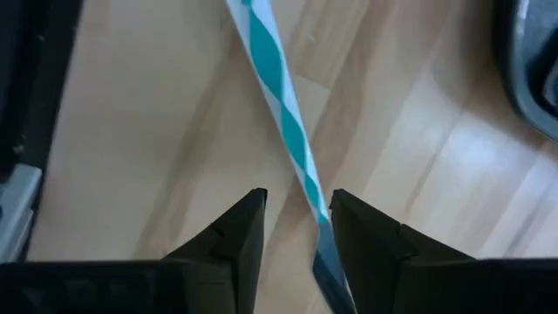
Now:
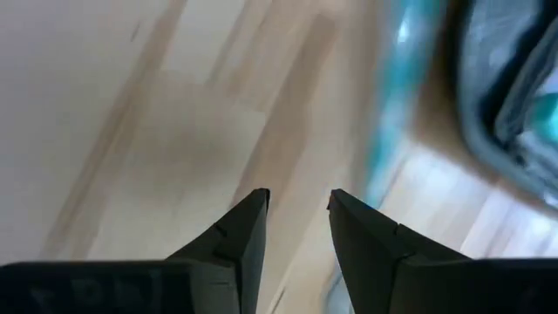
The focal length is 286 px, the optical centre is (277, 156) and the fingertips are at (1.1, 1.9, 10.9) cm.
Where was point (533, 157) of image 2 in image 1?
out of view
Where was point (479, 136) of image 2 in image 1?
[528, 97]
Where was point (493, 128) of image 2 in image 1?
[542, 90]
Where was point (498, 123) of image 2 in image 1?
[547, 86]
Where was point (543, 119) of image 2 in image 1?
out of view
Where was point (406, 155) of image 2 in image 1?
[453, 121]
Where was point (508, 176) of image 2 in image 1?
[556, 139]
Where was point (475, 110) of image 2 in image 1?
[525, 72]
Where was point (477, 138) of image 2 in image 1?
[524, 102]
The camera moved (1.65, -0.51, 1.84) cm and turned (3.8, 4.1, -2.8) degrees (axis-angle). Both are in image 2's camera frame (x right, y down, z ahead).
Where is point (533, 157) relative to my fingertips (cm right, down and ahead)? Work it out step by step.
Match in image 1: out of view, so can't triangulate
Estimated depth ≈ 18.4 cm
Right of the camera ≈ 16.7 cm
Down from the camera ≈ 0.1 cm
From the fingertips = (right, down, depth) - fingertips = (16.7, 0.1, 18.4) - (1.1, 1.9, 10.9) = (15.6, -1.8, 7.5) cm
Would the fingertips close on that exact spot? no
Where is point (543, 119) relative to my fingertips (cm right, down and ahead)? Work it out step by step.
Match in image 1: out of view, so can't triangulate
Estimated depth ≈ 17.1 cm
Right of the camera ≈ 16.1 cm
Down from the camera ≈ -2.3 cm
From the fingertips = (right, down, depth) - fingertips = (16.1, -2.3, 17.1) - (1.1, 1.9, 10.9) = (15.0, -4.2, 6.2) cm
Would the fingertips close on that exact spot? no
